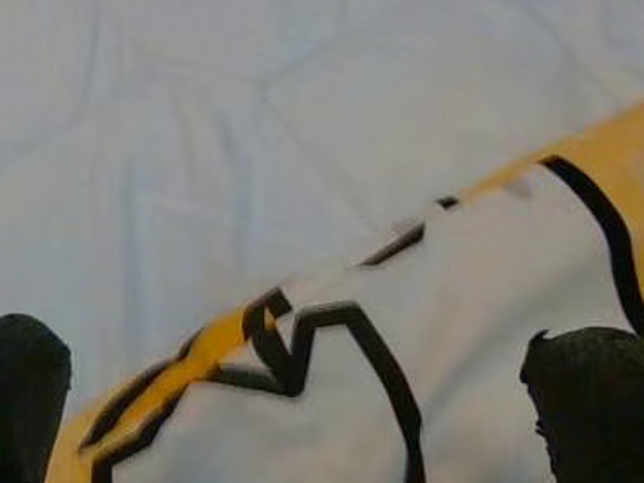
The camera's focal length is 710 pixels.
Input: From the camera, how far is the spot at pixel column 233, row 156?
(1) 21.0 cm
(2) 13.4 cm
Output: (1)
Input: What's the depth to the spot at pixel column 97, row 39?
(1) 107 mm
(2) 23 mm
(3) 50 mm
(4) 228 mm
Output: (4)
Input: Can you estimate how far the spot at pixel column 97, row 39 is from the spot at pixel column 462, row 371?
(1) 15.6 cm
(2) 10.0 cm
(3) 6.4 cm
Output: (1)
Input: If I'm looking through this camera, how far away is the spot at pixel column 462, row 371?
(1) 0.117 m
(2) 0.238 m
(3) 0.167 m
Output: (3)
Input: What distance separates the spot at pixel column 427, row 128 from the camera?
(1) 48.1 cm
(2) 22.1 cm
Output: (2)
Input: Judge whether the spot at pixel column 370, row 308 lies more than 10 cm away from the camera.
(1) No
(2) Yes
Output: (2)
